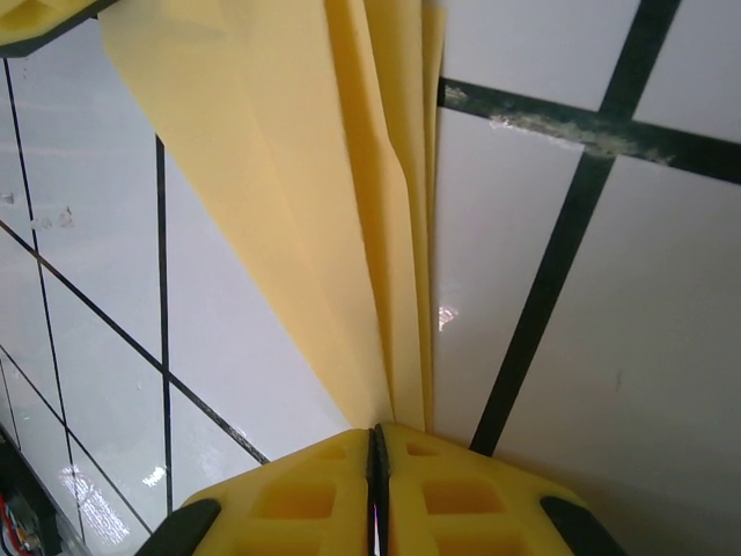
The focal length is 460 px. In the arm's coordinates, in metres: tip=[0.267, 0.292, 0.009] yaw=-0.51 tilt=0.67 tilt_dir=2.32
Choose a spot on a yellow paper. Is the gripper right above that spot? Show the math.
Yellow paper: at (174, 51)
Where the gripper would land: (385, 447)
Offset right in the picture ≈ -0.051 m
Offset up in the picture ≈ 0.081 m
Picture right, in the arm's axes = (cos(yaw), sin(yaw)) = (cos(-0.51), sin(-0.51)) = (0.873, -0.488)
Picture up, in the arm's axes = (-sin(yaw), cos(yaw)) = (0.488, 0.873)
Move = offset right * picture right + offset up * picture up = -0.051 * (0.873, -0.488) + 0.081 * (0.488, 0.873) = (-0.005, 0.096) m
Goal = tip + move = (0.267, 0.292) + (-0.005, 0.096) = (0.262, 0.388) m
Length of the move = sqrt((-0.005)^2 + 0.096^2) = 0.096 m
Lined up (within 0.02 m)? 0.096 >= 0.02, so no
